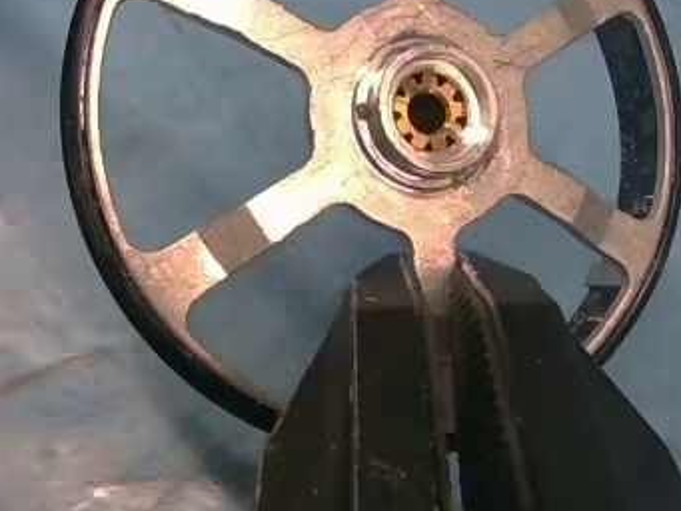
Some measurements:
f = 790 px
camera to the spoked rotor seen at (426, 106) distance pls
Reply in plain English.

It's about 10.1cm away.

